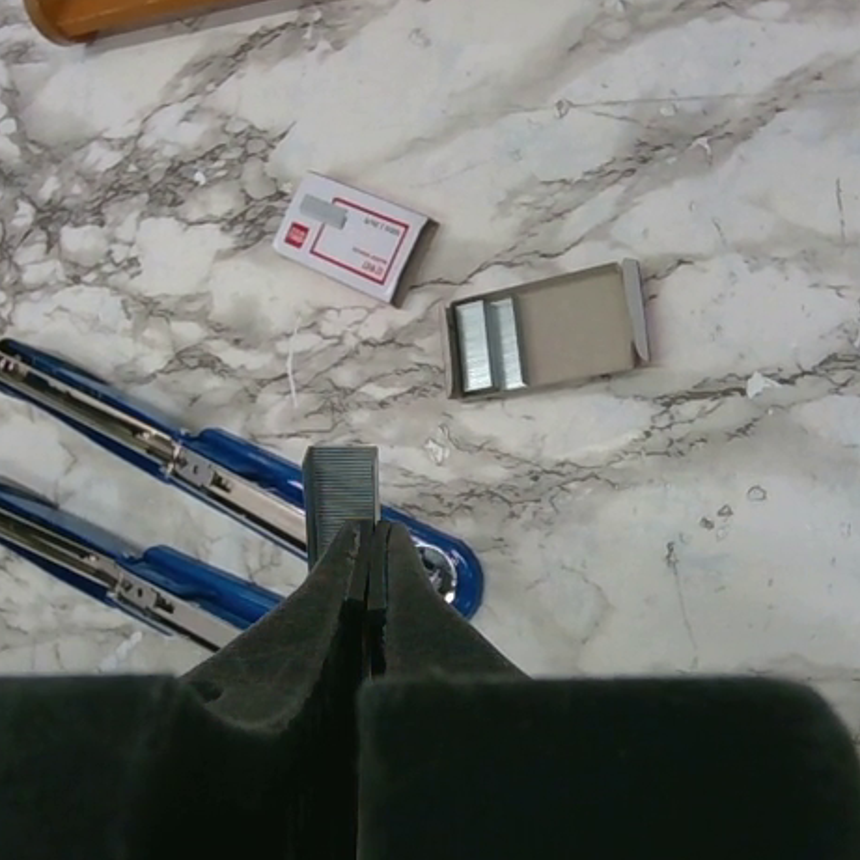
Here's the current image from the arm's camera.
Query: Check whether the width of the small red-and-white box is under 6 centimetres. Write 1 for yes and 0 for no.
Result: 1
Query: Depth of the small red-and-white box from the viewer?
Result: 34.6 centimetres
